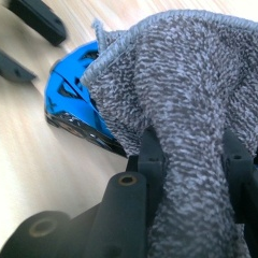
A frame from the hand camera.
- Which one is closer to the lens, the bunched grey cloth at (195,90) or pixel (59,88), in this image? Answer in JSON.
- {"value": "bunched grey cloth at (195,90)"}
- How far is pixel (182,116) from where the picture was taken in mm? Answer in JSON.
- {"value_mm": 79}
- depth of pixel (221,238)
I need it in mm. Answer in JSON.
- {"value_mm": 64}
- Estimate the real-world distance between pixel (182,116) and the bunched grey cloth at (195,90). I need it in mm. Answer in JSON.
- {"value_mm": 11}
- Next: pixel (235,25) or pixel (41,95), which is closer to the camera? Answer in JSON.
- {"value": "pixel (235,25)"}
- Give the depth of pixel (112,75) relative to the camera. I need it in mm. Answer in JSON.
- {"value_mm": 97}
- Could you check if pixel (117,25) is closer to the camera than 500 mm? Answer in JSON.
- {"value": true}
